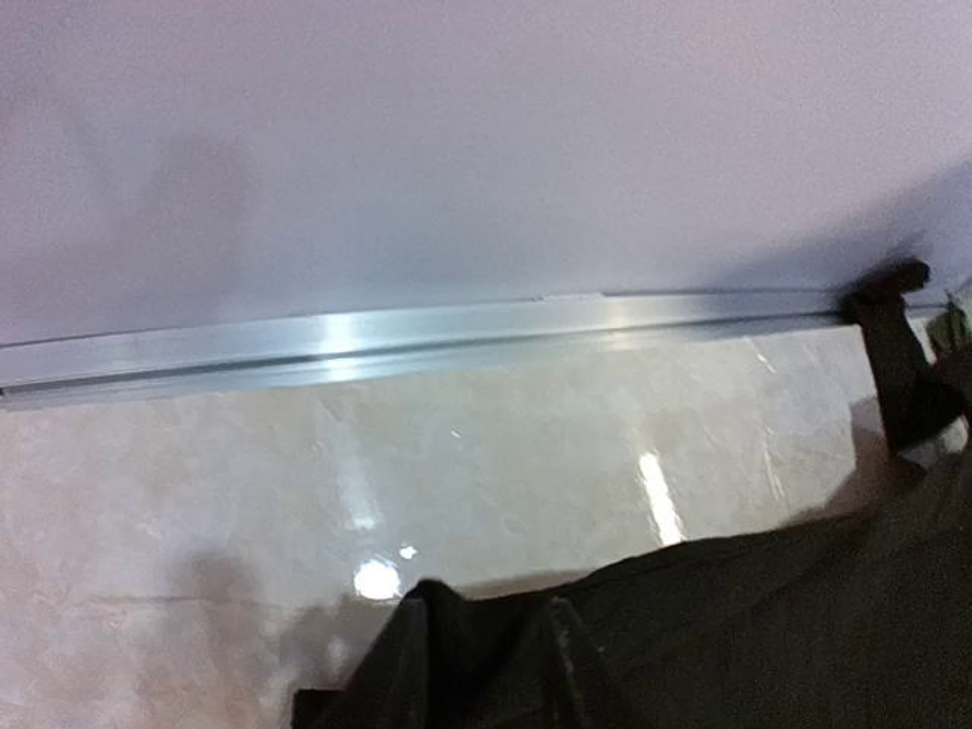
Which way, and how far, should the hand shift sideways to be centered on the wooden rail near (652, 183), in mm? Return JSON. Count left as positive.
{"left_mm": null}

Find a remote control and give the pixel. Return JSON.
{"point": null}

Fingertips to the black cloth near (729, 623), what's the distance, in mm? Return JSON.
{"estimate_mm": 185}

